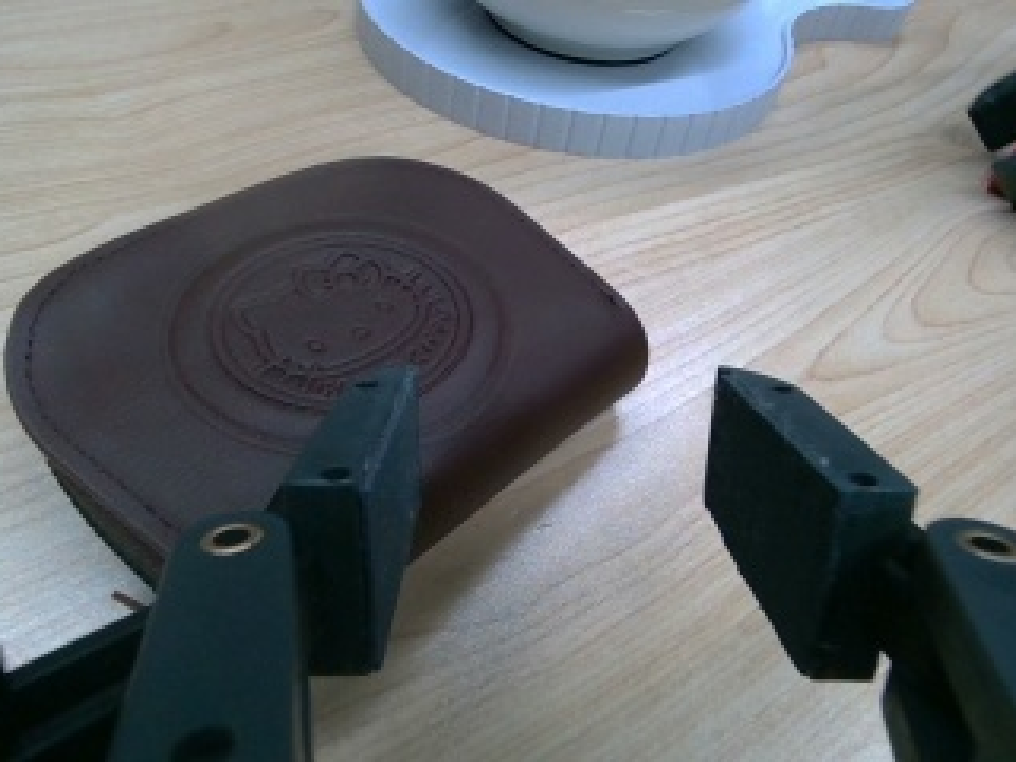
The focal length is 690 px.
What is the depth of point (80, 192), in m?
0.187
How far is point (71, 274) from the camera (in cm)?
12.8
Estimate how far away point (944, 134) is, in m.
0.265
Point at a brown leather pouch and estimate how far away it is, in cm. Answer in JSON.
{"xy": [192, 341], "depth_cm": 12.3}
